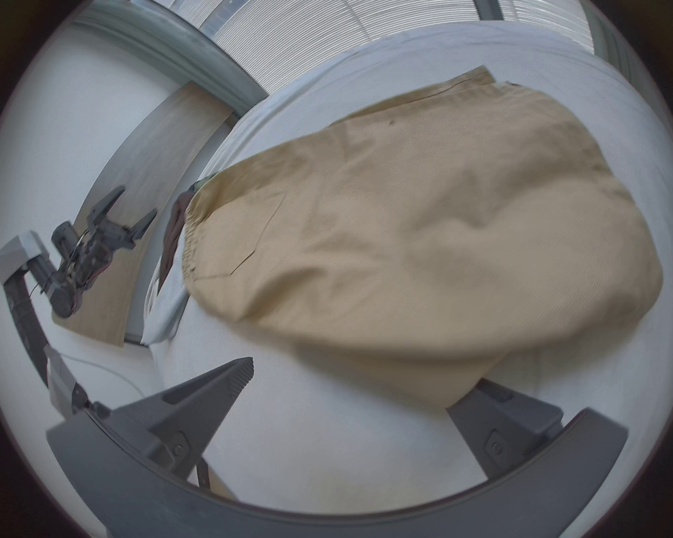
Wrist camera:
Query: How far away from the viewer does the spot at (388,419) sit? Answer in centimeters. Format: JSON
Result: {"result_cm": 8.0}
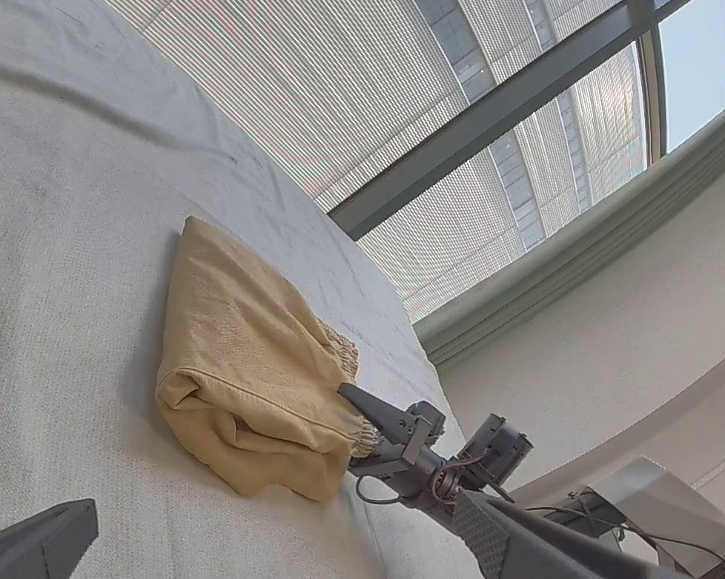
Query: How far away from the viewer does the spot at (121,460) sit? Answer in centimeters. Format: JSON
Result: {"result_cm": 18.3}
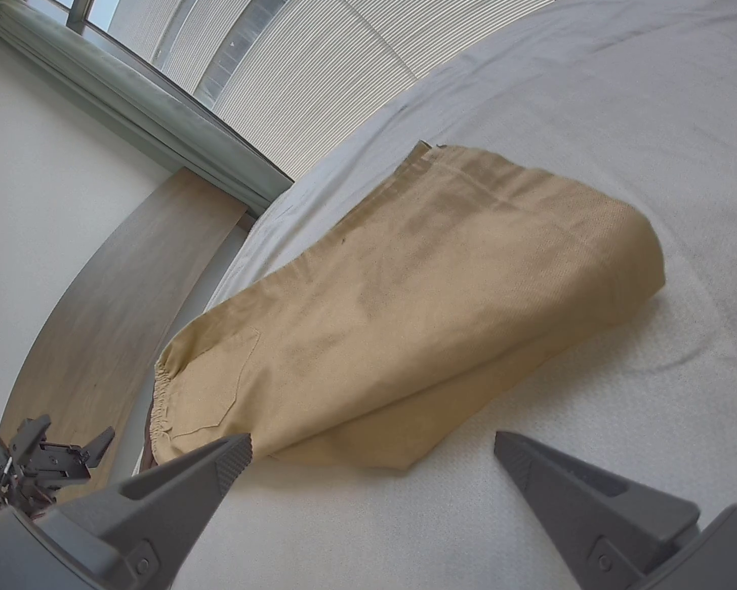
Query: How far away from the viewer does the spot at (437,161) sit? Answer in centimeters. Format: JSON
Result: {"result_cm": 17.7}
